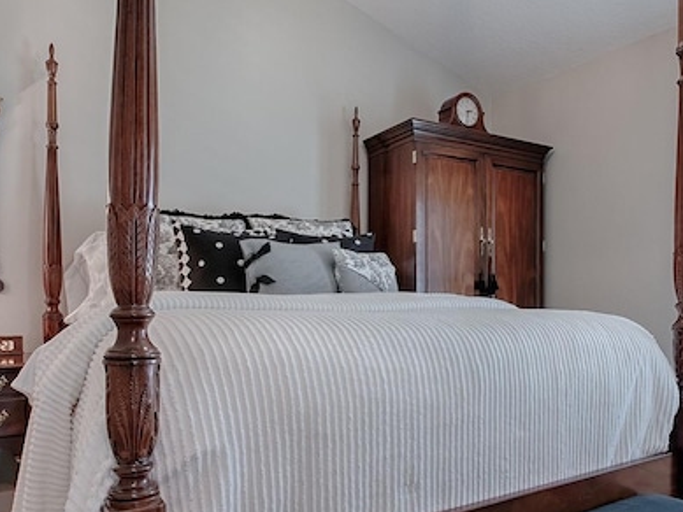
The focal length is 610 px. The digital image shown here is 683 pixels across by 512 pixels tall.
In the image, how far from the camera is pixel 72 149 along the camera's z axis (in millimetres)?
3085

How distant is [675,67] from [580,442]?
2436mm

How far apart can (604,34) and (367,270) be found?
194cm

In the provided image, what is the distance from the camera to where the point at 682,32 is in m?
1.73

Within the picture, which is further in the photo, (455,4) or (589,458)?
(455,4)

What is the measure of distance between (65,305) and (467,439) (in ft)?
7.24

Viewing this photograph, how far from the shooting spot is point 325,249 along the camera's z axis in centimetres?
282

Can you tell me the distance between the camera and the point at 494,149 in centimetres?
359

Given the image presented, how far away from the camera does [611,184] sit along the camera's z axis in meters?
3.38

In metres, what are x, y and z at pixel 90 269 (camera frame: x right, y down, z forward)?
(-1.01, 0.06, 2.65)

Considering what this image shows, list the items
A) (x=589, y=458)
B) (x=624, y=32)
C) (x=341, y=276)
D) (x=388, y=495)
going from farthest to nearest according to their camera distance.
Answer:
(x=624, y=32) → (x=341, y=276) → (x=589, y=458) → (x=388, y=495)

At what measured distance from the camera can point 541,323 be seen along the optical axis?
154 cm

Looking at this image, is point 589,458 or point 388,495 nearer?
point 388,495

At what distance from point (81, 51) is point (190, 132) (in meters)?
0.58

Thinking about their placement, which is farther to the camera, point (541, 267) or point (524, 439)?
point (541, 267)

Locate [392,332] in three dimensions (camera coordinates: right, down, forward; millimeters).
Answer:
(114, 168, 1314)

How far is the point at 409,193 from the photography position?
11.1 ft

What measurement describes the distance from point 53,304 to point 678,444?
8.43ft

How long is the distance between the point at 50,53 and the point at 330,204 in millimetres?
1530

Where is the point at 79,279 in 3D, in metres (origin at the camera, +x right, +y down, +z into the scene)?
(-1.14, 0.12, 2.86)

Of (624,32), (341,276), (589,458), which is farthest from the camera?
(624,32)

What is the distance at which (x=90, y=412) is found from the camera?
1.15m

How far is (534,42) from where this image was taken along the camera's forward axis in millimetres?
3601
